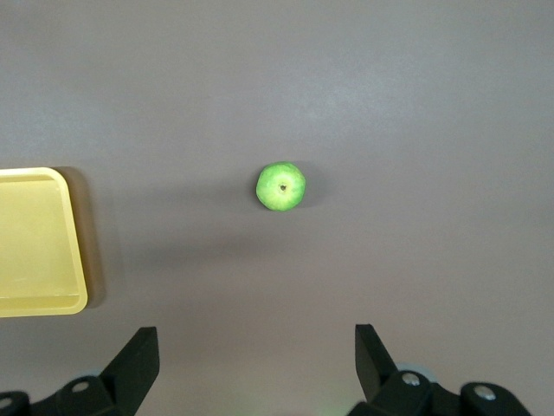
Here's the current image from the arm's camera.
The sideways correction needed to align the end effector with the apple is 0.7 in right.
In the gripper's camera frame, the direction toward the apple is up.
In the gripper's forward direction, the gap from the tips to the apple measures 13.4 in.
